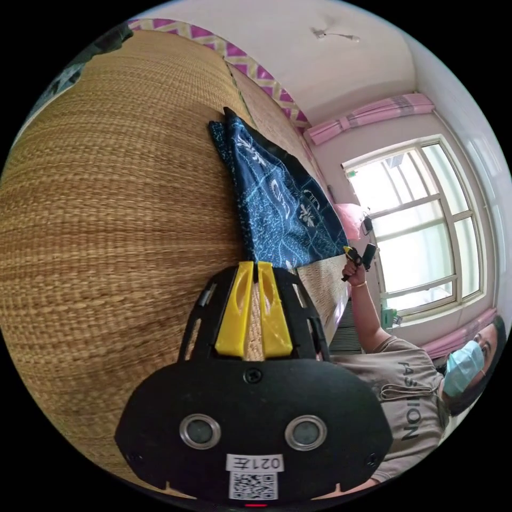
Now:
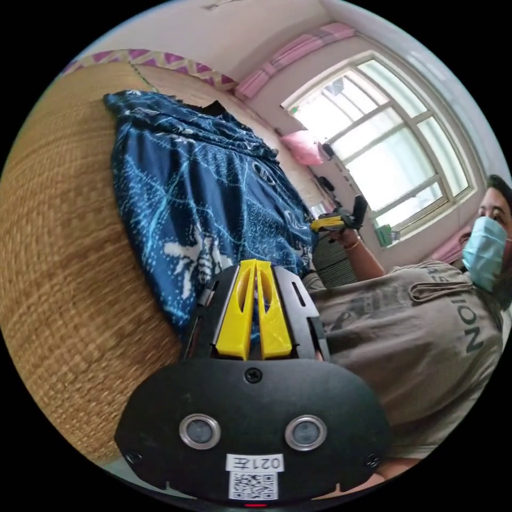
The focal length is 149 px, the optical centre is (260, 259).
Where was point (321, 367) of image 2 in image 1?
on the gripper
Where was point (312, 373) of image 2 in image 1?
on the gripper
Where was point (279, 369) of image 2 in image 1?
on the gripper
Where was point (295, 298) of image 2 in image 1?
moved
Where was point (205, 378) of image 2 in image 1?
on the gripper
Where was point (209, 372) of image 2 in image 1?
on the gripper
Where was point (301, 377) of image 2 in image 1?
on the gripper
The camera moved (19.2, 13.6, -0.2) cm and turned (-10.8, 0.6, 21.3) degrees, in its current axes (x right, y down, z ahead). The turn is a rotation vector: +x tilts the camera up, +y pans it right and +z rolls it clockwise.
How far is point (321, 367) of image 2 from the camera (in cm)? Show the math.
Match in image 1: it moves with the camera, so can't triangulate
Depth ≈ 4.6 cm
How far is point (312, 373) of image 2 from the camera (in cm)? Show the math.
Match in image 1: it moves with the camera, so can't triangulate
Depth ≈ 4.4 cm
